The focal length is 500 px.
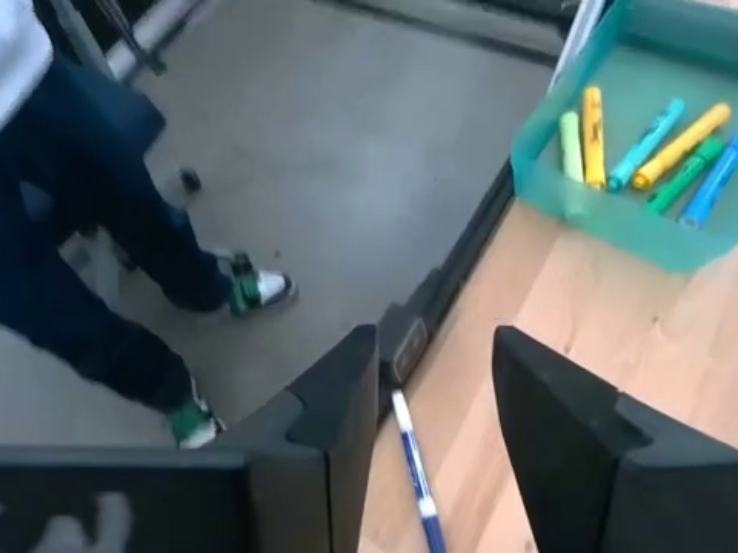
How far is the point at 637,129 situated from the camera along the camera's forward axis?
481mm

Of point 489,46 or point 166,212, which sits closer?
point 166,212

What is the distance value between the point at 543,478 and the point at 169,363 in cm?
114.7

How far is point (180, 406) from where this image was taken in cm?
114.8

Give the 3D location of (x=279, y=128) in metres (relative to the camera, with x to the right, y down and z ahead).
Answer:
(-0.301, -0.499, 1.706)

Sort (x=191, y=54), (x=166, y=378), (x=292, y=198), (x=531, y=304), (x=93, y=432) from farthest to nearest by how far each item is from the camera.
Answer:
(x=191, y=54) > (x=292, y=198) > (x=93, y=432) > (x=166, y=378) > (x=531, y=304)

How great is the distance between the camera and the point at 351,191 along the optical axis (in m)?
1.526

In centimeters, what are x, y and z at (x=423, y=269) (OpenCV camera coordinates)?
(14.9, -1.9, 135.7)

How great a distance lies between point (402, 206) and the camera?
1.470 metres

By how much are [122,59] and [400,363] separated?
1950 millimetres

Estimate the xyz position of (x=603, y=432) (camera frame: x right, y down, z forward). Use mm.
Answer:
(30, 20, 63)

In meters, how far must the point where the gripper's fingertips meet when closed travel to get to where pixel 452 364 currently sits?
0.303

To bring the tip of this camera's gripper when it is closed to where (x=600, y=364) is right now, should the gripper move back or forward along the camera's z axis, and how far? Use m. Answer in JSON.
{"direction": "forward", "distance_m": 0.276}

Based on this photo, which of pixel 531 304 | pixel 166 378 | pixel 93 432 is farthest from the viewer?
pixel 93 432

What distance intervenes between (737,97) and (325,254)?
3.519ft

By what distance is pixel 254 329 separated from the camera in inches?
52.78

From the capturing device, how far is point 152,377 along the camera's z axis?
1081mm

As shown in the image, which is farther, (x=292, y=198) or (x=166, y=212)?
(x=292, y=198)

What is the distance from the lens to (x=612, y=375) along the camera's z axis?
0.379 m

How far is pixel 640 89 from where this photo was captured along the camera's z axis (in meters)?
0.503

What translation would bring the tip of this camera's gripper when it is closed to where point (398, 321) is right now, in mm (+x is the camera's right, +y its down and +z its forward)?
(7, 14, 257)

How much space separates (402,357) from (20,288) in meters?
0.724

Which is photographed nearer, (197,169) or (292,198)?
(292,198)

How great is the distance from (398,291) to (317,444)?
50.42 inches

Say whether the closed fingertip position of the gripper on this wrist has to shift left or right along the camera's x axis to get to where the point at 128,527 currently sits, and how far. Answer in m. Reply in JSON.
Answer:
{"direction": "left", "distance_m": 0.032}

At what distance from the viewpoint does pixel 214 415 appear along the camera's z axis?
1234 mm

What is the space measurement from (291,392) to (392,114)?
1684 mm
